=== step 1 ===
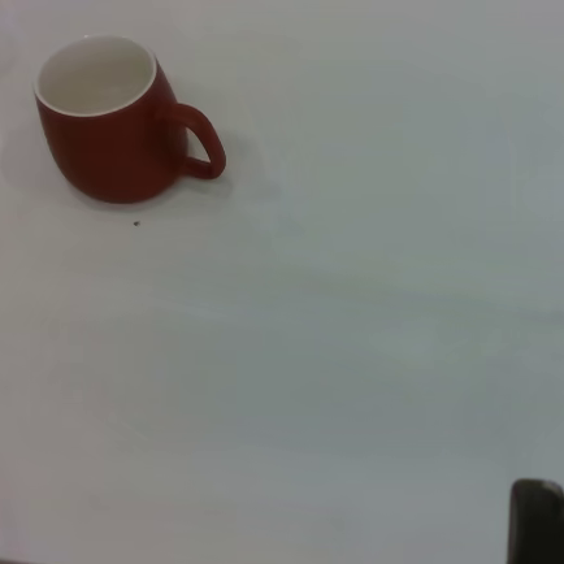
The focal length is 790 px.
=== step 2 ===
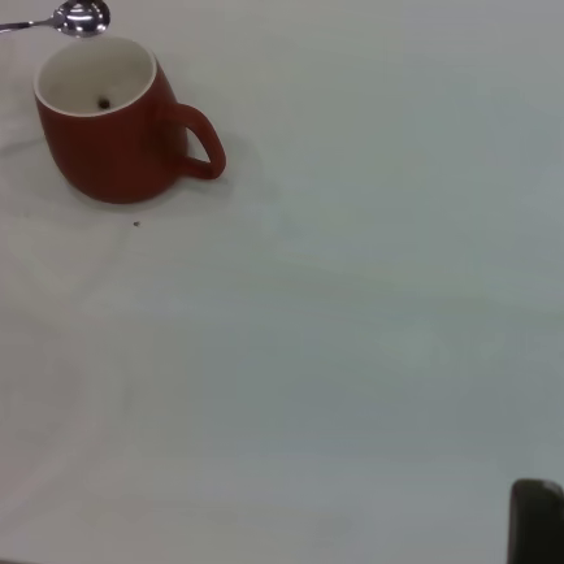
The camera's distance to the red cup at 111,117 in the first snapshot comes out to 50.8 cm.
